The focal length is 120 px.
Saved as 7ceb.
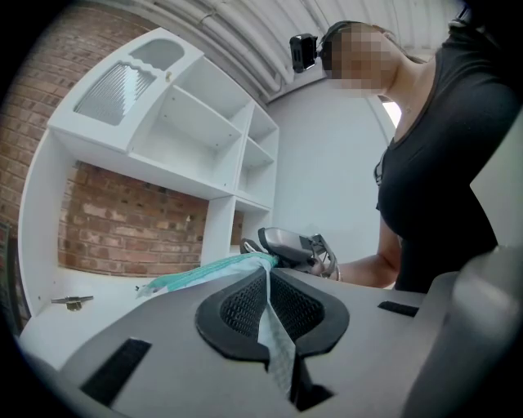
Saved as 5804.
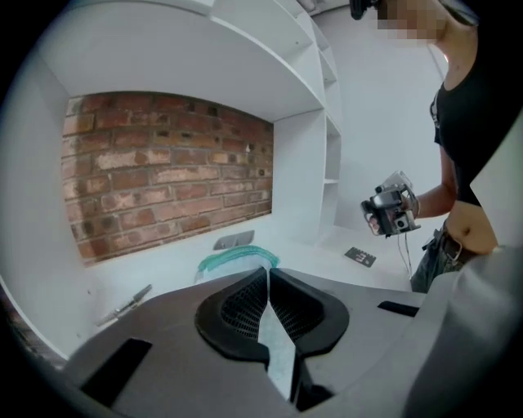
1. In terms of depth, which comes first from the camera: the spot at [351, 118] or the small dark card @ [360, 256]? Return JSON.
{"estimate": "small dark card @ [360, 256]"}
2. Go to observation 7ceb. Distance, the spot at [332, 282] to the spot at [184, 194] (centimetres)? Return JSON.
{"estimate_cm": 75.4}
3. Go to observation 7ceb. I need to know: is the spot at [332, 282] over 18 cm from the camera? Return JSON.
{"estimate": false}
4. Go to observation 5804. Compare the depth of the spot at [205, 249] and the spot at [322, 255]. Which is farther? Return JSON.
{"estimate": "spot at [322, 255]"}
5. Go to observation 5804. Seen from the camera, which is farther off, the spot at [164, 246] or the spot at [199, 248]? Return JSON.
{"estimate": "spot at [199, 248]"}
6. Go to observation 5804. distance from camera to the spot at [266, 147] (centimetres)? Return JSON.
{"estimate_cm": 59.8}
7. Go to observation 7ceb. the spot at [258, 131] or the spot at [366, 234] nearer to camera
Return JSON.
{"estimate": "spot at [366, 234]"}
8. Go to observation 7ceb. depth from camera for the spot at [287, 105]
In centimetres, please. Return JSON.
{"estimate_cm": 115.4}
